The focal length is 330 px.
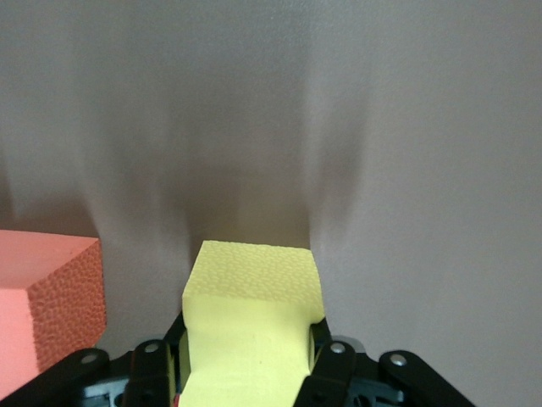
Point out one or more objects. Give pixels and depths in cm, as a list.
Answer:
- yellow cube (249,326): 13.2 cm

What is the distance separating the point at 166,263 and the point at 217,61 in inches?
4.37

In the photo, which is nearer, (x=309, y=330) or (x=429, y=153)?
(x=309, y=330)

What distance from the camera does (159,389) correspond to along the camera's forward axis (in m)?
0.087

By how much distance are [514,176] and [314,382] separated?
160mm

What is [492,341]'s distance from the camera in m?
0.204

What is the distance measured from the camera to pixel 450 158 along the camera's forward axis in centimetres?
17.2

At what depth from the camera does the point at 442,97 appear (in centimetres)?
16.4

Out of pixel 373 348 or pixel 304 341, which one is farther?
pixel 373 348

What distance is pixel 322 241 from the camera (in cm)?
18.4

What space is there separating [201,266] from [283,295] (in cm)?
4.1

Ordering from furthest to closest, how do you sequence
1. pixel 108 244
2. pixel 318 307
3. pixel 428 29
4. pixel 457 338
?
1. pixel 457 338
2. pixel 108 244
3. pixel 428 29
4. pixel 318 307

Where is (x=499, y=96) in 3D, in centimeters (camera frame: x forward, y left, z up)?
(16.4, -11.3, 5.6)

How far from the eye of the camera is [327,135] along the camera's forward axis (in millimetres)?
168

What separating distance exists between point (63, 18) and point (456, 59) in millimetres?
187

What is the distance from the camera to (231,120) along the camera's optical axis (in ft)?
0.542

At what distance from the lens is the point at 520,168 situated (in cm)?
17.4

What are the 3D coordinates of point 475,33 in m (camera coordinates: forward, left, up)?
(0.156, -0.097, 0.083)
